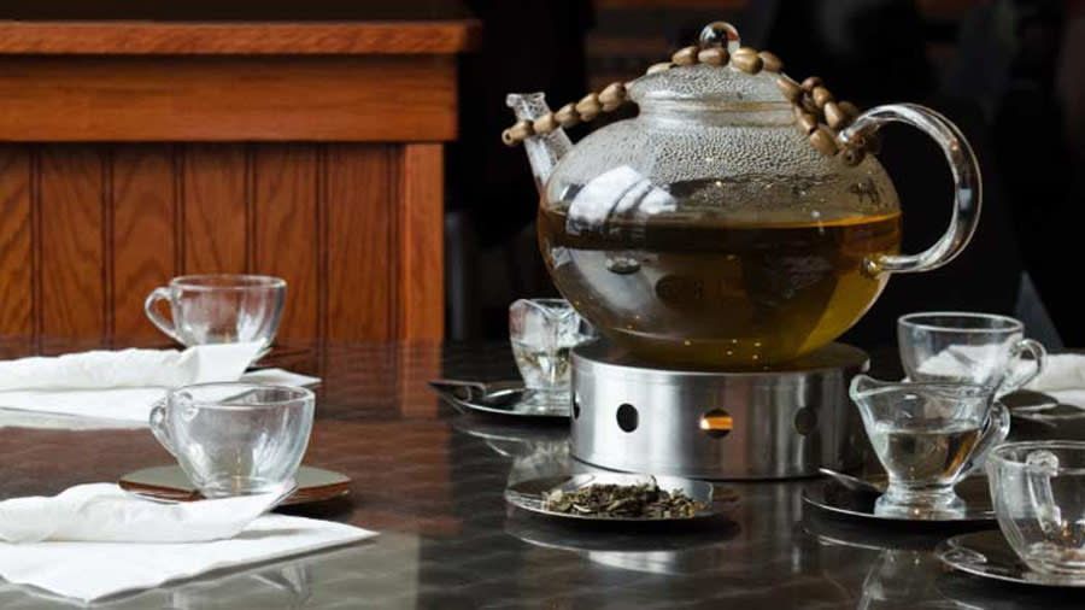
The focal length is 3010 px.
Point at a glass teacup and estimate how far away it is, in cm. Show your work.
Location: (235, 434)
Opposite edges: (151, 429), (308, 437)
Span in the image = √((308 - 151)² + (437 - 429)²) = 157 px
Actual span ≈ 8.9 cm
Distance from the camera = focal length · actual span / span in the image = 3010 · 8.9 / 157 = 170.6 cm
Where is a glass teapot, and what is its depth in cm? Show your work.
Location: (727, 206)
Opposite edges: (539, 203), (977, 217)
Span in the image = √((977 - 539)² + (217 - 203)²) = 438 px
Actual span ≈ 26.7 cm
Distance from the camera = focal length · actual span / span in the image = 3010 · 26.7 / 438 = 183.5 cm
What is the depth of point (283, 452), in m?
1.704
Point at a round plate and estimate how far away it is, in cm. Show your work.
Location: (186, 491)
Opposite edges: (118, 484), (350, 486)
Span in the image = √((350 - 118)² + (486 - 484)²) = 232 px
Actual span ≈ 13.4 cm
Distance from the camera = focal length · actual span / span in the image = 3010 · 13.4 / 232 = 173.9 cm
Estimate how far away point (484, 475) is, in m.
1.820
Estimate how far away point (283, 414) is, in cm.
169.7
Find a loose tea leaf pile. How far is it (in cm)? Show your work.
Location: (622, 502)
Opposite edges: (543, 499), (703, 504)
Span in the image = √((703 - 543)² + (504 - 499)²) = 160 px
Actual span ≈ 9.0 cm
Distance from the camera = focal length · actual span / span in the image = 3010 · 9.0 / 160 = 169.3 cm
